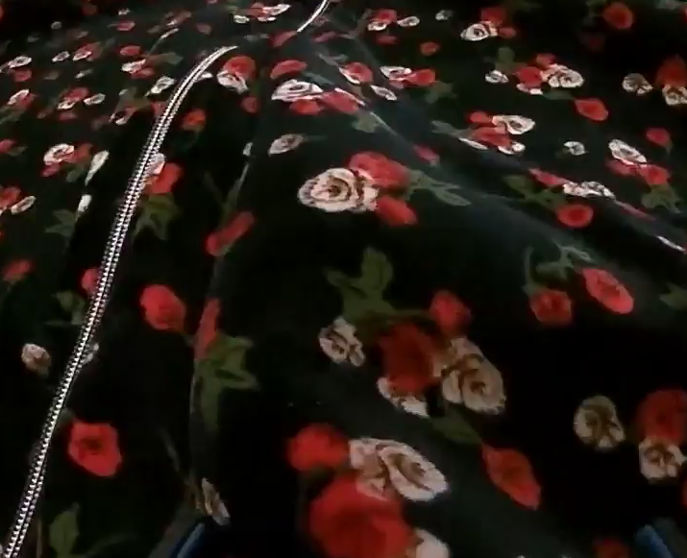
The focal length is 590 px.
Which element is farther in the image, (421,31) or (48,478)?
(421,31)

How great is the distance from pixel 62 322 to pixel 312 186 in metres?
0.08

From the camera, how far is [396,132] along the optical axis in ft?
0.51

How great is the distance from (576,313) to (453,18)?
0.652ft

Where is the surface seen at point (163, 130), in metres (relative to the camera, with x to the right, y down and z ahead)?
(-0.058, -0.048, 0.180)

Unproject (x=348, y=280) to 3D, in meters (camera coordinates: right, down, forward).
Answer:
(0.001, 0.000, 0.117)

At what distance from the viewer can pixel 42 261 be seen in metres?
0.16

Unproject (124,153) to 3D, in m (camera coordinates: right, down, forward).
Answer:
(-0.071, -0.042, 0.179)

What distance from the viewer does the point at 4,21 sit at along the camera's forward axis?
303mm

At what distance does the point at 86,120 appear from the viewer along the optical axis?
226 mm

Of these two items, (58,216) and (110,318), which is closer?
(110,318)

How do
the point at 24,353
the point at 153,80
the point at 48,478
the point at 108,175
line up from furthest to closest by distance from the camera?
1. the point at 153,80
2. the point at 108,175
3. the point at 24,353
4. the point at 48,478

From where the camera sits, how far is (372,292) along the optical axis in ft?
0.38

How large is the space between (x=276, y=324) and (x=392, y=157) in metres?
0.05

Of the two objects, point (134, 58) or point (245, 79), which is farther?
point (134, 58)

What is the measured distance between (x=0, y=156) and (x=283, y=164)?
151 millimetres

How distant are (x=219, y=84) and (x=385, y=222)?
10.3 cm

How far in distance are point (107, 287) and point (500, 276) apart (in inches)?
3.96

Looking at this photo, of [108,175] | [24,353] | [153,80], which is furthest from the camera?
[153,80]

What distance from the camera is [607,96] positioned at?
22.0 cm

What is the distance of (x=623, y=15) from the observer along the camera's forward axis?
0.22m

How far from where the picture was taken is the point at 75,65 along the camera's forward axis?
0.27 m

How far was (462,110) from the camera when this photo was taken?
8.54 inches
